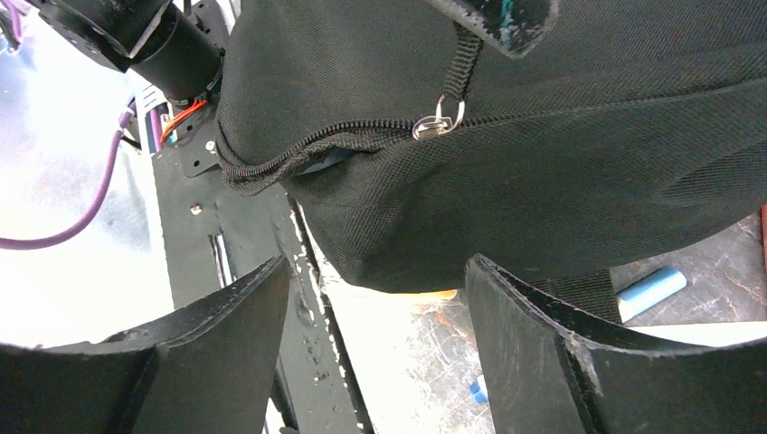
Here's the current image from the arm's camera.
Q1. From the wrist camera's view, toward which side should the black strap near (584, 289) be moved to get in line with the gripper?
A1. left

Q2. As pictured, are the gripper fingers to the right or the left of the black fabric near (598, 166)?
A2. left

Q3. Toward the black strap near (584, 289), does the black fabric near (598, 166) need to move up or down in the image?
A3. down

